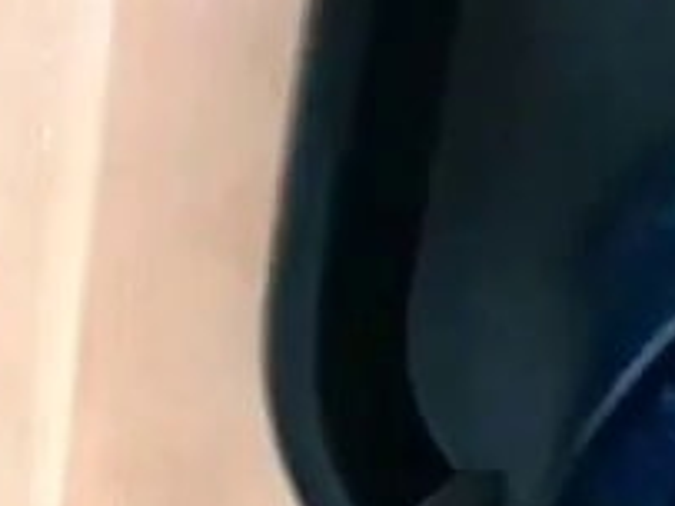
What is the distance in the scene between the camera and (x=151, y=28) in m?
0.201

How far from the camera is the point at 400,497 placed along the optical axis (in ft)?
0.661

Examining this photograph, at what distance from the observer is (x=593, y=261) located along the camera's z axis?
195mm

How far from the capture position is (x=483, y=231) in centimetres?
19.8

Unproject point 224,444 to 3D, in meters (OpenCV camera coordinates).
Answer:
(-0.021, 0.038, 0.218)

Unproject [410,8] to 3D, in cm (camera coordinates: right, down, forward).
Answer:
(1.3, -4.0, 18.0)

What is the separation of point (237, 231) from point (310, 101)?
3.8 cm

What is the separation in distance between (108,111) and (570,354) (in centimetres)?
9.5

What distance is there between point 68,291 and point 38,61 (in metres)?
0.042

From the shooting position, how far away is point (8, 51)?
0.206m

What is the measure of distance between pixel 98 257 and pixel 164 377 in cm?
2.6

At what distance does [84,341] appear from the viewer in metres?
0.218

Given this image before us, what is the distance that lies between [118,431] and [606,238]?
0.103m

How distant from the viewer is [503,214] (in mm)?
197

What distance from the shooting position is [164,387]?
8.56 inches

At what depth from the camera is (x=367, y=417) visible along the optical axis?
19.8 centimetres

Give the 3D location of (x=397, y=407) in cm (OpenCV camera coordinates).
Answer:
(1.2, 2.9, 20.4)
